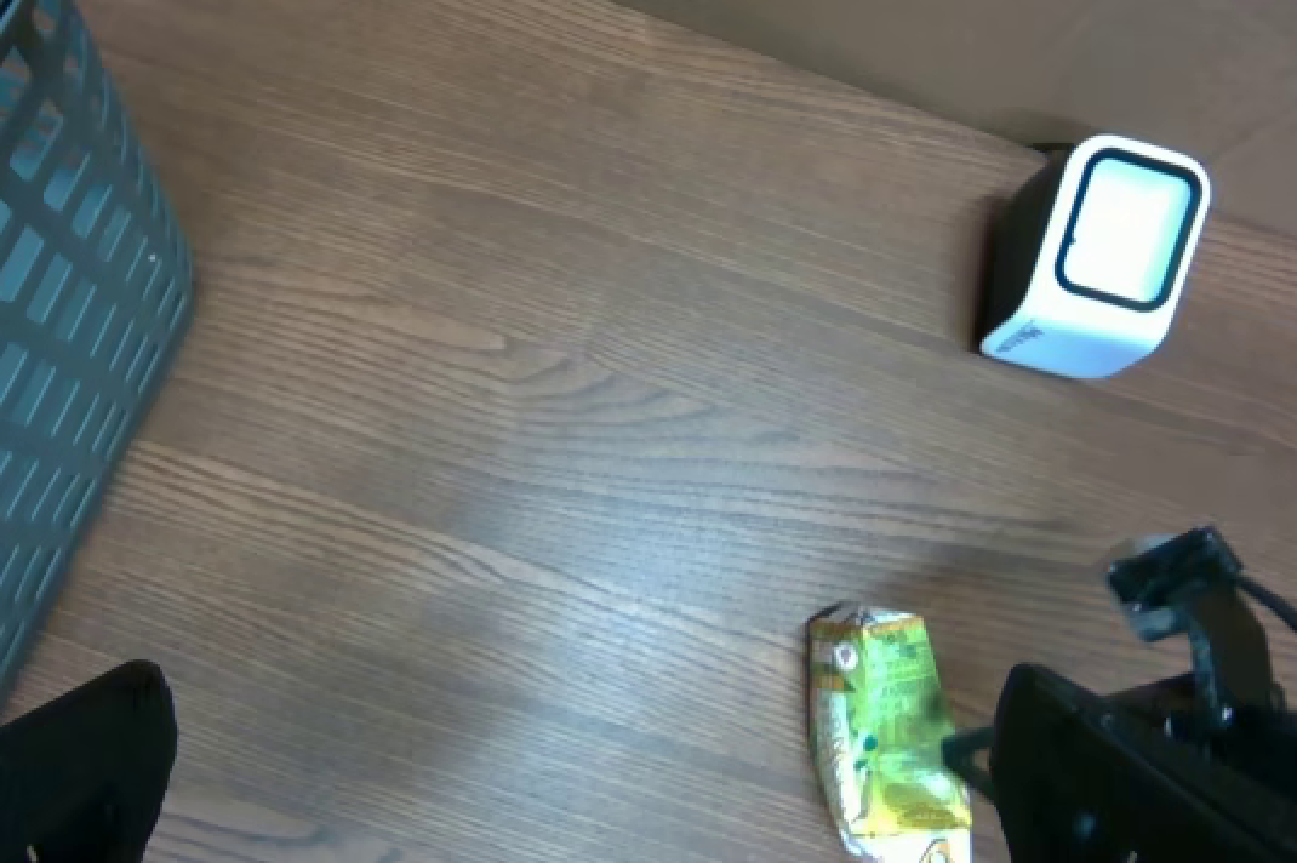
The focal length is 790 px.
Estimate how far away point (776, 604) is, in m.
0.46
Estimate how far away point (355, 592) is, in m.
0.43
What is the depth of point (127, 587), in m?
0.42
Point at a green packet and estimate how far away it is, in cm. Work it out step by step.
Position in the image: (898, 801)
Edge pixels: (812, 754), (952, 722)
Apparent size = √((952 - 812)² + (754 - 722)²) = 144 px
Physical size ≈ 7.4 cm
Distance from the camera = focal length × physical size / apparent size = 790 × 7.4 / 144 = 40.6 cm
